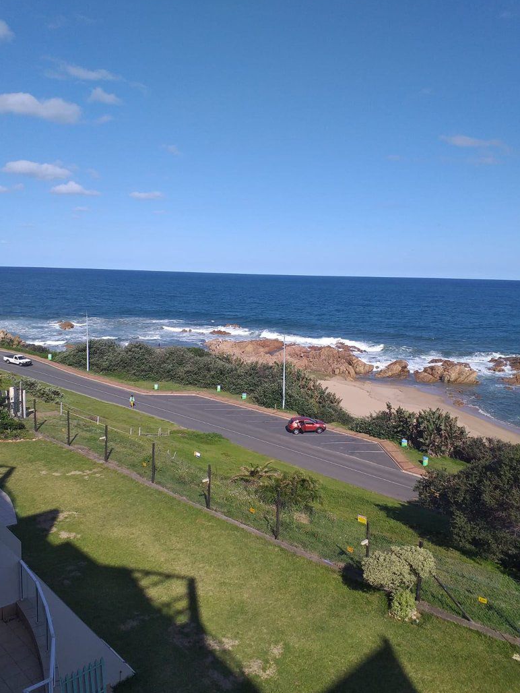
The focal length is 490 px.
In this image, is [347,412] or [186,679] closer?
[186,679]

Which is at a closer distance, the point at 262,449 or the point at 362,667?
the point at 362,667

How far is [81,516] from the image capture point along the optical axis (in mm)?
16957

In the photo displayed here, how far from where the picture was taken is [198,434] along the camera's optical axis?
31384 millimetres

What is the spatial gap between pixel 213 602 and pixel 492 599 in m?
7.37

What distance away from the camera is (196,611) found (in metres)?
12.4

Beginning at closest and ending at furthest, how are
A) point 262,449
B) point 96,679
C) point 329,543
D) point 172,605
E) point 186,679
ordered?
point 96,679
point 186,679
point 172,605
point 329,543
point 262,449

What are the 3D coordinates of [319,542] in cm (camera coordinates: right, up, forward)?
(196, -644, 1619)

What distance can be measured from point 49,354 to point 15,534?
44.6 metres

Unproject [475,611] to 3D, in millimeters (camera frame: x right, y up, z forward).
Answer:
(5627, -6918, 12874)

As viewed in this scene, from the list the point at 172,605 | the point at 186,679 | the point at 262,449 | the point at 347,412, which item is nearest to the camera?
the point at 186,679

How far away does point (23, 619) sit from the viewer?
919cm

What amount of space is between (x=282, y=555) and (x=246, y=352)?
2334 inches

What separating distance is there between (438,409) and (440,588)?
80.0 feet

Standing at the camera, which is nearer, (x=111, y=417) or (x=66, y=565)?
(x=66, y=565)

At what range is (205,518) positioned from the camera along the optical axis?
1738 centimetres

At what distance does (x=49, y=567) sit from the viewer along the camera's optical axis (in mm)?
13836

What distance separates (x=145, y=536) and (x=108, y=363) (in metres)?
38.3

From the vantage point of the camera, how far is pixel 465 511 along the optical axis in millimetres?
17620

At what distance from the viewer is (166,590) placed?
13168 mm

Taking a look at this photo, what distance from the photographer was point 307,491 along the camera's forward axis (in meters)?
20.2

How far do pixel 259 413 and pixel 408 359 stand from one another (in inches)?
1743

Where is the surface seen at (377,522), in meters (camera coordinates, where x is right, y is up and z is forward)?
(4.63, -6.95, 19.42)
